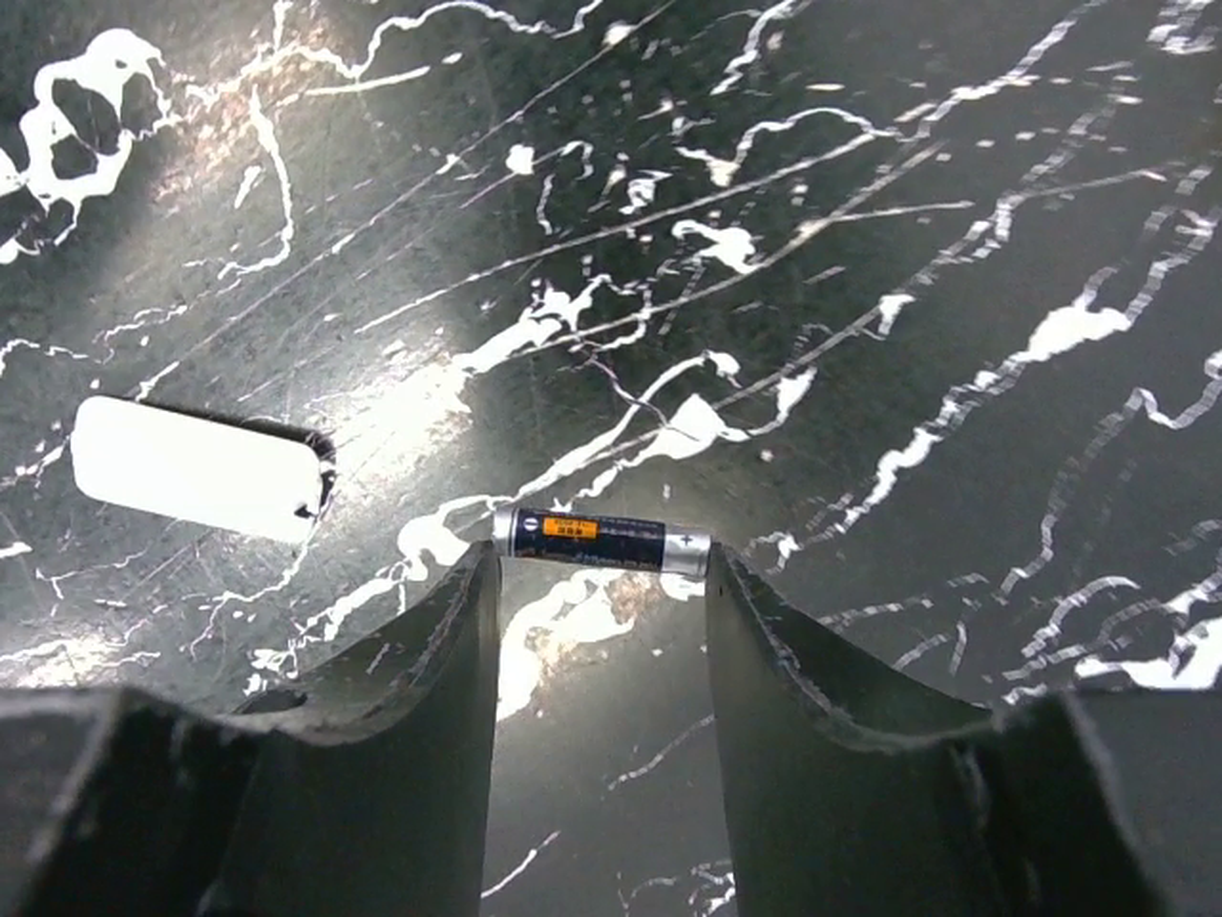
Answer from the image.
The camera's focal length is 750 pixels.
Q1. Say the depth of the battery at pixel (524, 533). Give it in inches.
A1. 5.6 inches

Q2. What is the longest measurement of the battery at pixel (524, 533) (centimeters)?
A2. 4.1 centimeters

